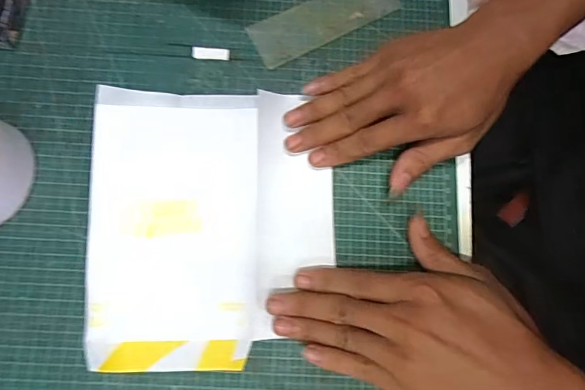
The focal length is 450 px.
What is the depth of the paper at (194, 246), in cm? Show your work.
Endpoints: (208, 94), (208, 371)
Physical size ≈ 19.3 cm
Size in the image = 371 - 94 = 277 px
Depth = focal length * physical size / size in the image = 450 * 19.3 / 277 = 31.4 cm
